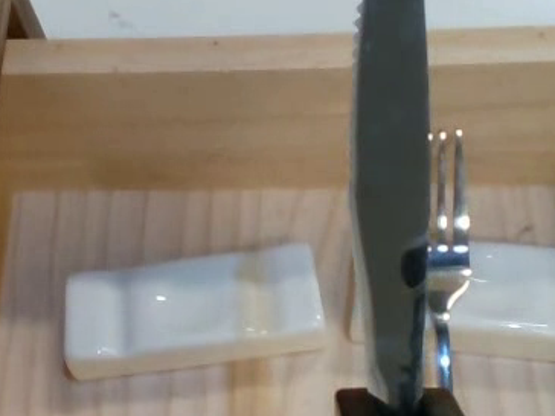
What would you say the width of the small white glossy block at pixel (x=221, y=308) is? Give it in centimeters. 4.3 cm.
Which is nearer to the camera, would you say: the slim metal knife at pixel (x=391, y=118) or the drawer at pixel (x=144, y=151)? The slim metal knife.
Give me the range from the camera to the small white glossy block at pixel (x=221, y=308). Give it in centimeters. 36.7 cm.
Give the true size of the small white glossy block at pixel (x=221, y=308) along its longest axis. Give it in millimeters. 102 mm.
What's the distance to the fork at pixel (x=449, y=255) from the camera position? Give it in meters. 0.359 m.
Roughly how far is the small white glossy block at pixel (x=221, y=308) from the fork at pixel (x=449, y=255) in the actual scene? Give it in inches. 3.6 in.
